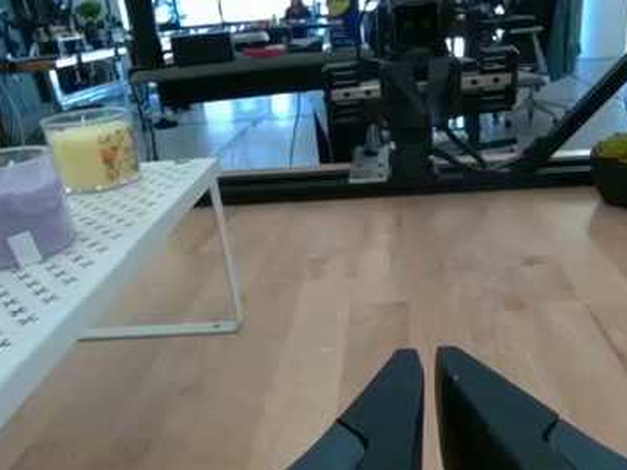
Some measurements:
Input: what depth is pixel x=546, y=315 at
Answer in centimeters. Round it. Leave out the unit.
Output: 43
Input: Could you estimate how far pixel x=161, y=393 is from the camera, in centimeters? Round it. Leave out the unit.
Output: 40
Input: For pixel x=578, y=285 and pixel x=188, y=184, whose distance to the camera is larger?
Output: pixel x=578, y=285
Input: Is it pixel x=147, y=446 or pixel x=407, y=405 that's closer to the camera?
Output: pixel x=407, y=405
